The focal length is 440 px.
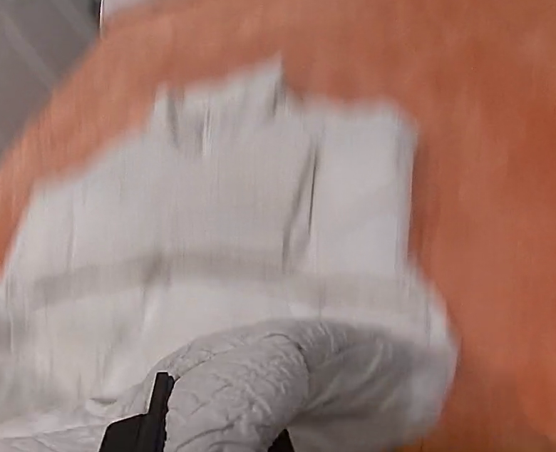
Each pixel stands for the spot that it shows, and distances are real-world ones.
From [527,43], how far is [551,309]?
410mm

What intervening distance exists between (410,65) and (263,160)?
262mm

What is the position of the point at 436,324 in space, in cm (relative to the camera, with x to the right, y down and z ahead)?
(11.5, 6.6, 29.2)

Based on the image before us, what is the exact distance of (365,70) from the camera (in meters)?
0.564

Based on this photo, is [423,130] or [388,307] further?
[423,130]

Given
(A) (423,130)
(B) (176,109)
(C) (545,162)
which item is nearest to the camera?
(C) (545,162)

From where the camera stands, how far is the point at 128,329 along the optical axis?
0.344 m

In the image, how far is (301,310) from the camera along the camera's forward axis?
0.989 ft

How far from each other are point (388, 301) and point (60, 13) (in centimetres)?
209.4

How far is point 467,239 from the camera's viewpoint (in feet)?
1.137

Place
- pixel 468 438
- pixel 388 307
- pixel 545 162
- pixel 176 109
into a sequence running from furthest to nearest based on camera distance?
pixel 176 109
pixel 545 162
pixel 388 307
pixel 468 438

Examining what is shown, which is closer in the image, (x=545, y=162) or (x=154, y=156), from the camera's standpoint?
(x=545, y=162)

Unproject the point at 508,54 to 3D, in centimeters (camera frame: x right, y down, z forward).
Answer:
(31.7, -23.1, 49.7)

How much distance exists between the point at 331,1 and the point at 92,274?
2.193 feet

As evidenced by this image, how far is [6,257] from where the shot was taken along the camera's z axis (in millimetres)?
559

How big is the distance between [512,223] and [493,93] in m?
0.197

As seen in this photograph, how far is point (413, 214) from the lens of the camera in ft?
1.251

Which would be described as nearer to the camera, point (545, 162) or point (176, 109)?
point (545, 162)

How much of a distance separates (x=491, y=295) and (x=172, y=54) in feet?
2.514

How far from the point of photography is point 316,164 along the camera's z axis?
1.385ft

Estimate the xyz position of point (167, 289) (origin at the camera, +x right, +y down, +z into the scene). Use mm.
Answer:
(-92, 53, 357)

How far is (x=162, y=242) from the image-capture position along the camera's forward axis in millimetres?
411

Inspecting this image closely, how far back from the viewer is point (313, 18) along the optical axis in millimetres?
730
